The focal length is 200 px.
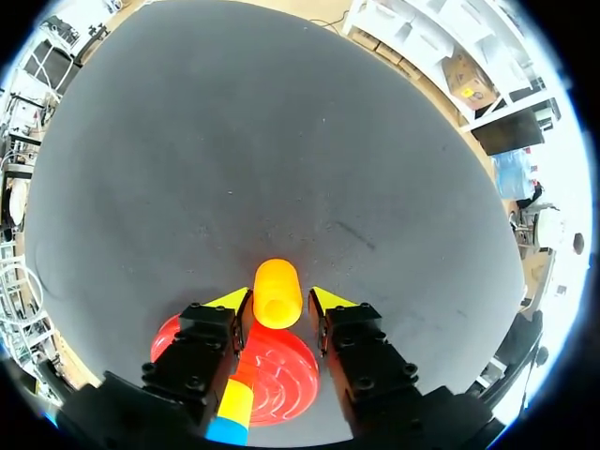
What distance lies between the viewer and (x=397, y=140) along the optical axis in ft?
0.487

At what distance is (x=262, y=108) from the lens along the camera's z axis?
0.142 m

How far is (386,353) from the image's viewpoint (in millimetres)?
61

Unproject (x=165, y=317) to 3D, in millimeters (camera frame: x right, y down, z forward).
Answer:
(-115, 93, 144)

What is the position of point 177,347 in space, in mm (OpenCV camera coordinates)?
(-48, 56, 63)

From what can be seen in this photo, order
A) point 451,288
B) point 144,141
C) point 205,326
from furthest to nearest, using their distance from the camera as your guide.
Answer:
point 451,288
point 144,141
point 205,326

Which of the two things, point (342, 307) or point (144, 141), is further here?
point (144, 141)

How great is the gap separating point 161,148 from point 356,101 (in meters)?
0.175

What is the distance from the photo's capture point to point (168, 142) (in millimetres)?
139

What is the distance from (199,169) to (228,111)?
5.4cm

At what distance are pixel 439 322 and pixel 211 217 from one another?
27.0 cm

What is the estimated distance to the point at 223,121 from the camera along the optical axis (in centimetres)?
14.1

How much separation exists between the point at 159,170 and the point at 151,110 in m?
0.067

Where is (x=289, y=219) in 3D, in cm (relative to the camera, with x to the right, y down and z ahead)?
(0.1, 0.1, 14.6)

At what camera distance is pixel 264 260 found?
14.7 centimetres

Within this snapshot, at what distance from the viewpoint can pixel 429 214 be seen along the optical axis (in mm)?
153

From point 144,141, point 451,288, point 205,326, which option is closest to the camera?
point 205,326

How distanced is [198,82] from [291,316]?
201 millimetres

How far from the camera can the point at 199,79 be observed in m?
0.137

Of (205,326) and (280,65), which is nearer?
(205,326)

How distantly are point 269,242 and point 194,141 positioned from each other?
0.335 ft

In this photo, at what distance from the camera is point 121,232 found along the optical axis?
139 mm

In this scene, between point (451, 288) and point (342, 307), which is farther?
point (451, 288)
